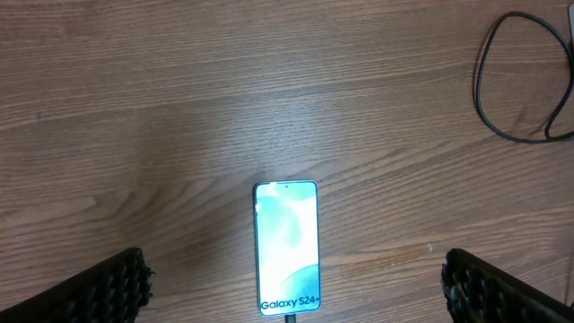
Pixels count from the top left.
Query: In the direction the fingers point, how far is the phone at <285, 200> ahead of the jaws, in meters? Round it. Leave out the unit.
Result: 0.22
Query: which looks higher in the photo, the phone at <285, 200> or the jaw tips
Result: the phone at <285, 200>
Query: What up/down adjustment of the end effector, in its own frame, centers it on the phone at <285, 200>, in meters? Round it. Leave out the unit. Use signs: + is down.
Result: 0.12
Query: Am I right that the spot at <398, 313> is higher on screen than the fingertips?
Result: no
